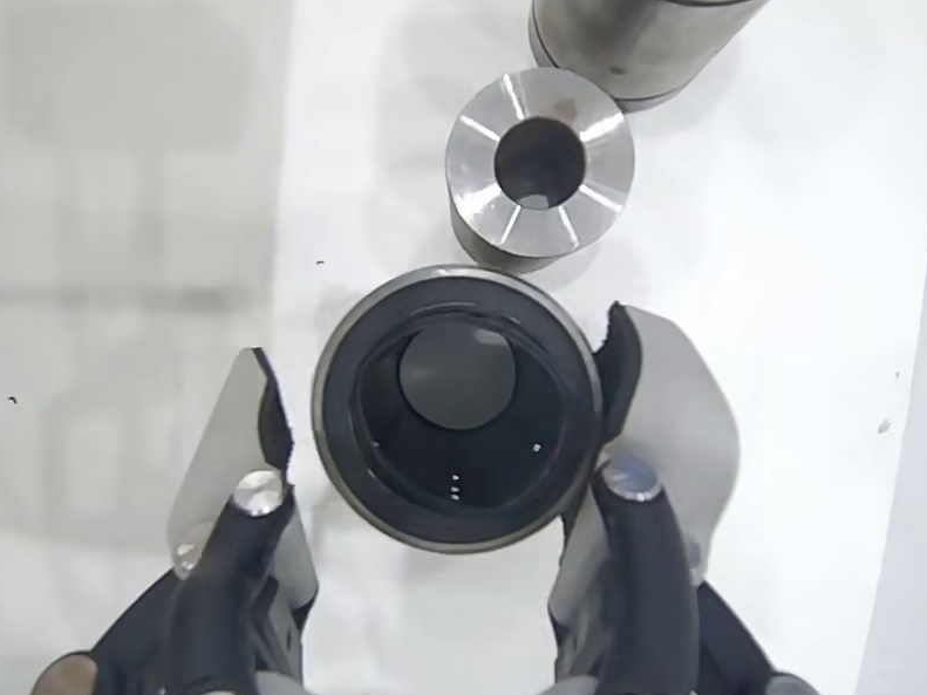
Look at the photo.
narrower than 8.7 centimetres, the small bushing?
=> yep
